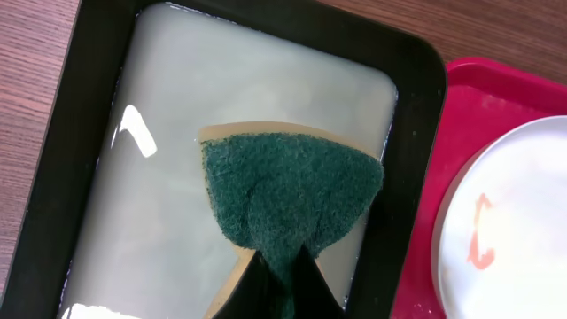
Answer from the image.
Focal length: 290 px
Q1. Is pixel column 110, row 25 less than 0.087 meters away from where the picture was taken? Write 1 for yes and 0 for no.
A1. 0

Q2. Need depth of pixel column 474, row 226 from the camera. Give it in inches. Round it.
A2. 8

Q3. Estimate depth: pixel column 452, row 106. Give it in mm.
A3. 199

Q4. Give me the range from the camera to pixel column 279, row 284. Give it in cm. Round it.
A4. 8

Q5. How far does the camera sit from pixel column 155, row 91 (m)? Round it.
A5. 0.17

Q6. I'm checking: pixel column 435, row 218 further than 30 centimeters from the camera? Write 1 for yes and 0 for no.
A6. 0

